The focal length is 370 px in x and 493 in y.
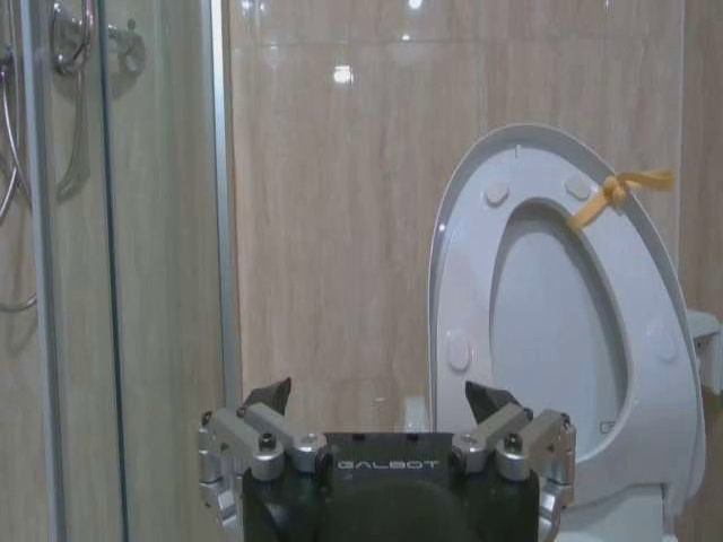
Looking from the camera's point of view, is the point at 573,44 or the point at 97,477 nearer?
the point at 97,477

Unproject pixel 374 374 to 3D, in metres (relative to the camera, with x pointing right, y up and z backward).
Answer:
(0.025, -0.164, -0.844)

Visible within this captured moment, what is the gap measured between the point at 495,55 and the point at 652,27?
0.370 m

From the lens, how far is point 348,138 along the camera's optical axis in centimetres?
84.6

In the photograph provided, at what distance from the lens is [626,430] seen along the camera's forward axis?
50.3 centimetres

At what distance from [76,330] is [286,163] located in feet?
1.652

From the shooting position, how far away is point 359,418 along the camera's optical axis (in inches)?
33.11

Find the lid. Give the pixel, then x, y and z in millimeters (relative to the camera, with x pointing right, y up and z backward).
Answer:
[565,317], at (329, -47, -593)

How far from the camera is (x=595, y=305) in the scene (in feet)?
1.905

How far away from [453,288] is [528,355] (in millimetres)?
155

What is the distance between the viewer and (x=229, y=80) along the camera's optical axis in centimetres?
83.1

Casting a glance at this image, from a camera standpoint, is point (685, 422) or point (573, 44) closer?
point (685, 422)

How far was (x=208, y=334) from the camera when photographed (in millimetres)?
801

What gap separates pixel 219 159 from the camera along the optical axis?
804 millimetres

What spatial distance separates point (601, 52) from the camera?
84.5 centimetres

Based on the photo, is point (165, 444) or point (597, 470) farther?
point (165, 444)

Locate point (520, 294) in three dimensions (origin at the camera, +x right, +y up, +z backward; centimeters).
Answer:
(25.7, -1.8, -60.0)

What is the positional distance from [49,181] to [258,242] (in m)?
0.452
